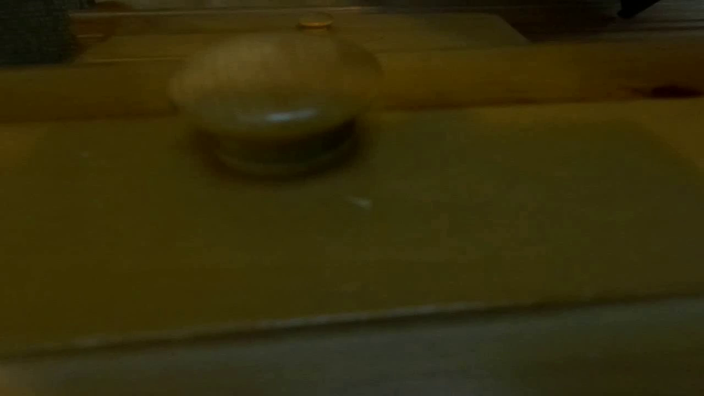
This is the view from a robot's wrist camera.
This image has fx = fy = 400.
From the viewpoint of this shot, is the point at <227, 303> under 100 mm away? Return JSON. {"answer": true}
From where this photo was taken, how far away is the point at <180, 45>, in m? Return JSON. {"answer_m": 0.44}
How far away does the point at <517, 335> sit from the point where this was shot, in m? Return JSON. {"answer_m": 0.06}
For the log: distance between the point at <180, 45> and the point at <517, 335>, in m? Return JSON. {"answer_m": 0.47}
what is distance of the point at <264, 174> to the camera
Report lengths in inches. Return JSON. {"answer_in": 3}
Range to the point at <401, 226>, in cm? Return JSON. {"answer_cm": 7}
